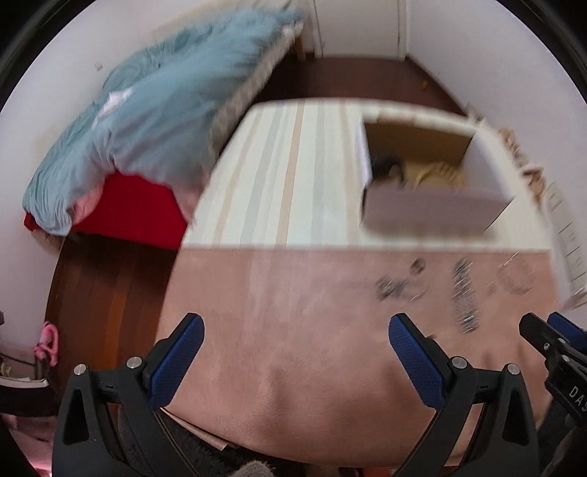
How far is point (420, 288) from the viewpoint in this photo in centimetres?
20.8

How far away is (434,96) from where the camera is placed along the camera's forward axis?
3.611 feet

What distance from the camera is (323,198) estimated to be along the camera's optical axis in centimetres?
27.6

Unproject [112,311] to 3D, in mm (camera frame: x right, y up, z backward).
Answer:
(-840, -288, -753)

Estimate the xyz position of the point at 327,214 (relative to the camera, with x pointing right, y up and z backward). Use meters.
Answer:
(0.038, 0.041, -0.265)

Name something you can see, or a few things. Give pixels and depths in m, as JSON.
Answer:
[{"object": "jewelry", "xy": [464, 294], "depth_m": 0.193}, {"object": "blue duvet", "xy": [146, 117], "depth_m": 0.275}]

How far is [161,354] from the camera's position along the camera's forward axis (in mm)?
68

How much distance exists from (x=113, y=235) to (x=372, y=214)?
0.88 metres

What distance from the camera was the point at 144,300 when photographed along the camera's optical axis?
75.8cm

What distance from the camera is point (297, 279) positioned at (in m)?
0.24

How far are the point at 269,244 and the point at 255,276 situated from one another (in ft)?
0.13

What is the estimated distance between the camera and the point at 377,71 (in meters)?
1.34

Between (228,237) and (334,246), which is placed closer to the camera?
(334,246)

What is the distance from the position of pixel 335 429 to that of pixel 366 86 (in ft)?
5.70

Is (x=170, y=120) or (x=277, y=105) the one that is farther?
(x=277, y=105)

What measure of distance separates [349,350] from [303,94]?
5.043ft

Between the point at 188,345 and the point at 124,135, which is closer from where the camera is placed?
the point at 188,345

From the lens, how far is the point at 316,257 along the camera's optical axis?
0.799 feet
